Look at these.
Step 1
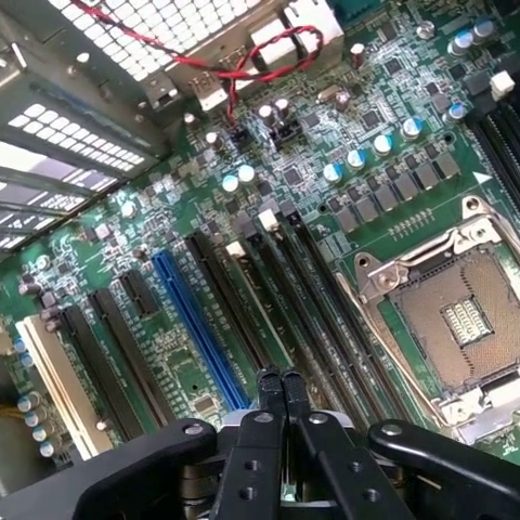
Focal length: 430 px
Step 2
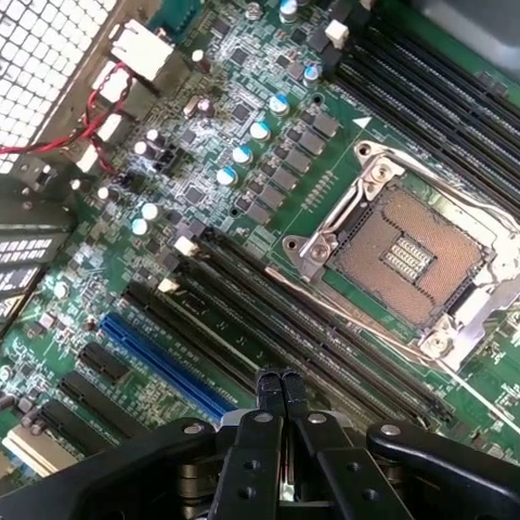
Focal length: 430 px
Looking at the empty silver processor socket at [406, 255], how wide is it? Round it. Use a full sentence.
The estimated width of the empty silver processor socket at [406, 255] is 6 cm.
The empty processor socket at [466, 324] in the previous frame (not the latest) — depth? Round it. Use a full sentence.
From the lens, the empty processor socket at [466, 324] in the previous frame (not the latest) is about 20 cm away.
